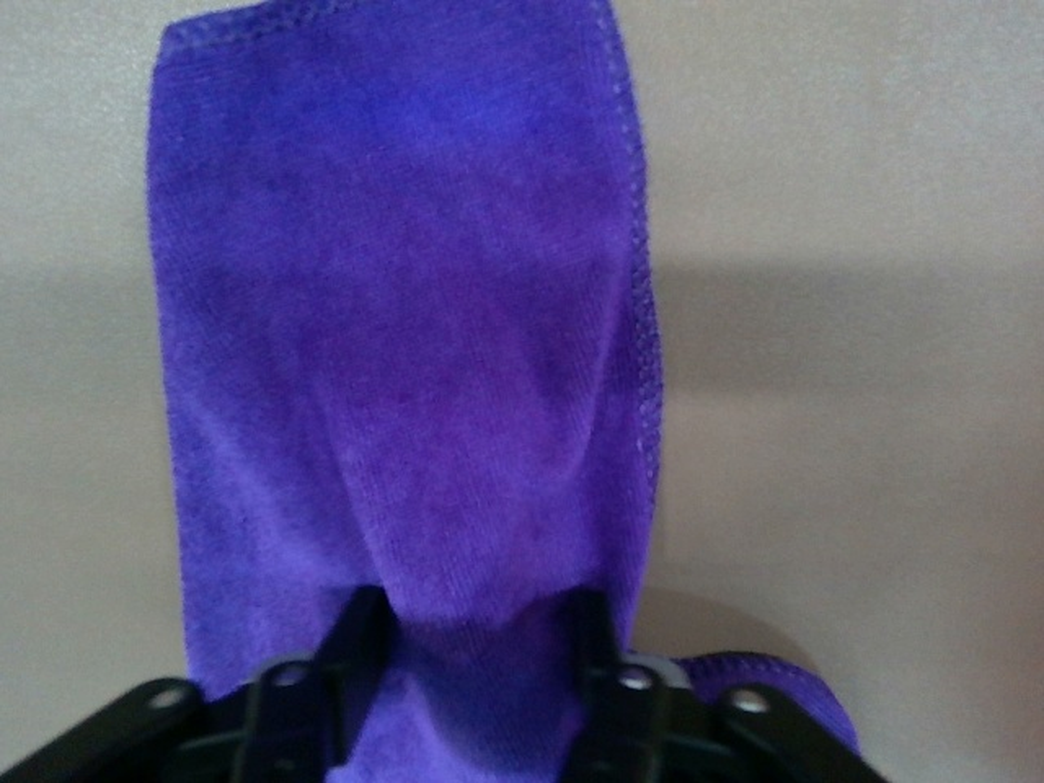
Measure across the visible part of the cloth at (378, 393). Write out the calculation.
Actual size ≈ 11.4 cm
Endpoints: (169, 410), (660, 371)
Size in pixels = √((660 − 169)² + (410 − 371)²) = 493 px
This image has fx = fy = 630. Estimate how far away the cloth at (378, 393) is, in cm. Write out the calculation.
Depth = focal length × actual size ÷ size in pixels = 630 × 11.4 ÷ 493 = 14.6 cm
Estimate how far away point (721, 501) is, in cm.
15.9
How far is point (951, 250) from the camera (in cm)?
14.1
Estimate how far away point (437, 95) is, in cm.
12.6
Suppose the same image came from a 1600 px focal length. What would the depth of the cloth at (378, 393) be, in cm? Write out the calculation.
Depth = focal length × actual size ÷ size in pixels = 1600 × 11.4 ÷ 493 = 37.0 cm
